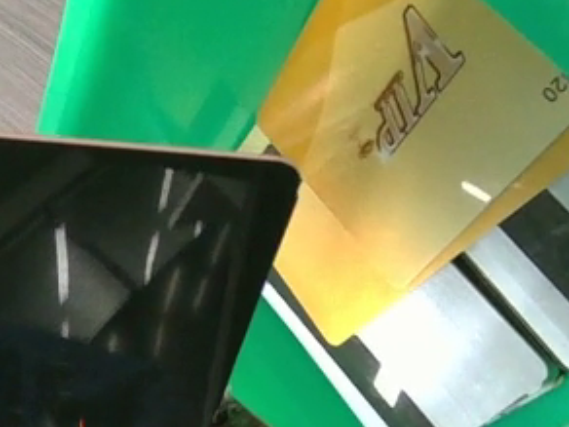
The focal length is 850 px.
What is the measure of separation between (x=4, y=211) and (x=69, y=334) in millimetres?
22

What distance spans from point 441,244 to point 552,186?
2.7 cm

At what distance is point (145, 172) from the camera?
0.092 meters

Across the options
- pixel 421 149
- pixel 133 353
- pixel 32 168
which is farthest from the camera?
pixel 421 149

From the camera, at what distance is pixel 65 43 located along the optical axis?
0.509 feet

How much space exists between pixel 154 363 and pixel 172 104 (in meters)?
0.083

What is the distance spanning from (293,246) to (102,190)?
126mm

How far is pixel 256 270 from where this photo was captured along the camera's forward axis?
0.338 ft

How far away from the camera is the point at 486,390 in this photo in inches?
7.52

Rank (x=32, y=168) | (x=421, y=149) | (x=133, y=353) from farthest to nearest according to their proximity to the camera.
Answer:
1. (x=421, y=149)
2. (x=133, y=353)
3. (x=32, y=168)

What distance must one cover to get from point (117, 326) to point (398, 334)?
106mm

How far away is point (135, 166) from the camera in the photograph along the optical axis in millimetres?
91

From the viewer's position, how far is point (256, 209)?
0.096 metres

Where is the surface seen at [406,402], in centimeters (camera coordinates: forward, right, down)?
(20.8, 2.7, 4.5)

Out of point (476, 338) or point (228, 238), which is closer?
point (228, 238)

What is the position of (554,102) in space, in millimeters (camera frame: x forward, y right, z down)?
(159, 43, -18)

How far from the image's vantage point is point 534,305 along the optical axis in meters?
0.176

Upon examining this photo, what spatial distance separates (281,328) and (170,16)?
0.349 ft

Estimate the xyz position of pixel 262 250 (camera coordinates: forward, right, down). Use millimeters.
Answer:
(101, -3, 4)

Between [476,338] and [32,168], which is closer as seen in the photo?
[32,168]

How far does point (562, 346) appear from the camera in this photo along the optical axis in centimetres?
17.5

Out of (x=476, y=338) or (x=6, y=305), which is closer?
(x=6, y=305)

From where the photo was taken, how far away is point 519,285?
177 mm
